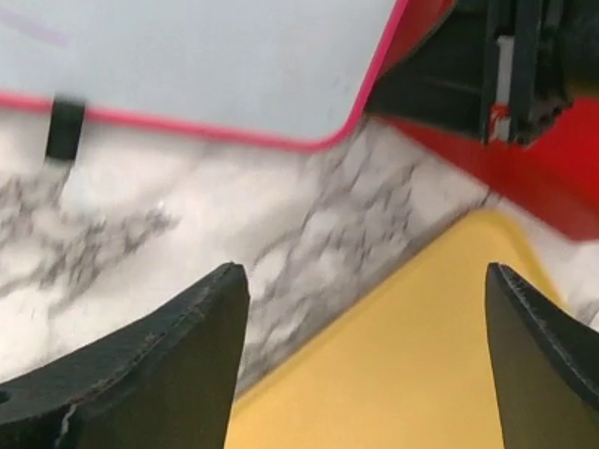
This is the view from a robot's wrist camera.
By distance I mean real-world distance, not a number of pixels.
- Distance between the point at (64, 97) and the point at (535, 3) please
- Around 21cm, point to point.
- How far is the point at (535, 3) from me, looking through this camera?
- About 24cm.
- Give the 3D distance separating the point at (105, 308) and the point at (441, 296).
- Best guess: 19cm.
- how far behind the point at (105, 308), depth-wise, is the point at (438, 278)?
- 6cm farther.
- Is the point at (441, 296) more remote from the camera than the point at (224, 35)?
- yep
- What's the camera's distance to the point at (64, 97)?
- About 31cm.
